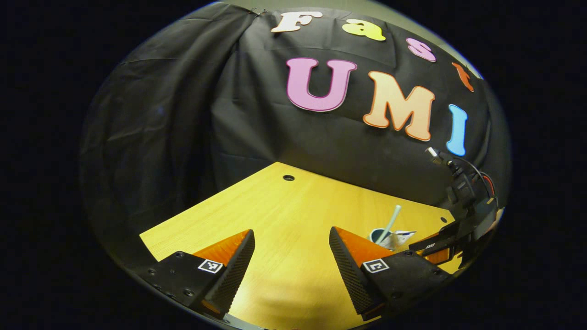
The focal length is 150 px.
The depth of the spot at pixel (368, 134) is 56.3 centimeters.
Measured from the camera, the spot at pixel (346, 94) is 52.4 centimeters away.
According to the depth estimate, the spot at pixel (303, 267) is 24.7 centimeters from the camera.
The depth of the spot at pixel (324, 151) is 67.4 centimeters.
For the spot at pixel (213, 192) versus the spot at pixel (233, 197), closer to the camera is the spot at pixel (233, 197).
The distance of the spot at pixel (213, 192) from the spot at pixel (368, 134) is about 98.2 centimeters.
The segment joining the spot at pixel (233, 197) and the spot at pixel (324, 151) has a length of 45.8 centimeters.
